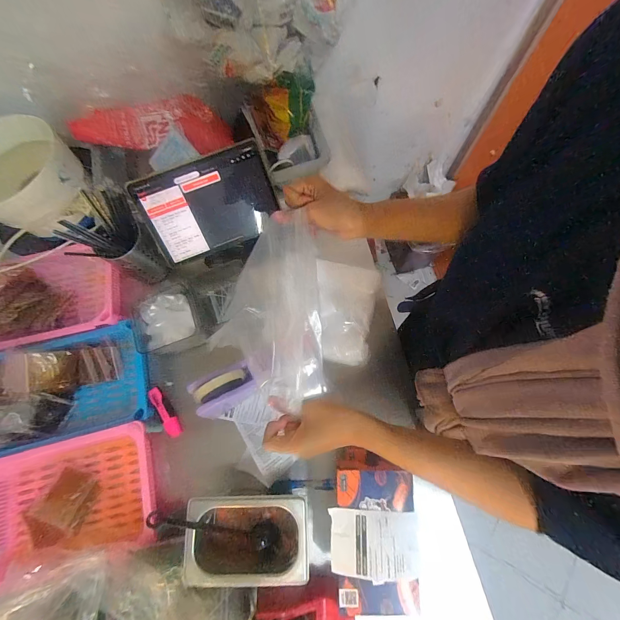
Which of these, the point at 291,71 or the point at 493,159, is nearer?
the point at 291,71

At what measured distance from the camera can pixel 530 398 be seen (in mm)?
205

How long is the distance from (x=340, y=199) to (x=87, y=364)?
1.830 ft

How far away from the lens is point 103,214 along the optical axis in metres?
0.503

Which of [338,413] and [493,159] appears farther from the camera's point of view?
[493,159]

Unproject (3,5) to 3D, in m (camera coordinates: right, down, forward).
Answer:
(-0.456, -0.453, 0.422)

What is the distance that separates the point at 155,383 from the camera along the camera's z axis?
1.810 ft

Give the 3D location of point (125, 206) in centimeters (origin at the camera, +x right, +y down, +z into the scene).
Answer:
(-32.8, -18.4, 50.4)

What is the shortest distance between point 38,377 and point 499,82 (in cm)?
129.5

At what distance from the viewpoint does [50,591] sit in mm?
332

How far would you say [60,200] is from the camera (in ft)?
1.751

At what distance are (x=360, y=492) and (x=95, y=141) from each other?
0.843 metres

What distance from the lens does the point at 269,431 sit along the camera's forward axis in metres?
0.340

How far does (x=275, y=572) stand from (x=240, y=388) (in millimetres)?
261

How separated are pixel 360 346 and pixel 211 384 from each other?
0.281 m

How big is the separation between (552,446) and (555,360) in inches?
2.27

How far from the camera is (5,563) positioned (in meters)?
0.443

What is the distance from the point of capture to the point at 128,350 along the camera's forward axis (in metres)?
0.563

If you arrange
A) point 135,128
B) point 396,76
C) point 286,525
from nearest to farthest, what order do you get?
point 286,525 < point 135,128 < point 396,76

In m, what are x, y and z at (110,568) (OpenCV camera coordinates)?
(-0.264, 0.342, 0.376)

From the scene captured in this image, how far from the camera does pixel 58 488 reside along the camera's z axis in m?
0.484

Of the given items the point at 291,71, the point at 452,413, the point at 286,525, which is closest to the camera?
the point at 452,413

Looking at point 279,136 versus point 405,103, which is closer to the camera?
point 279,136
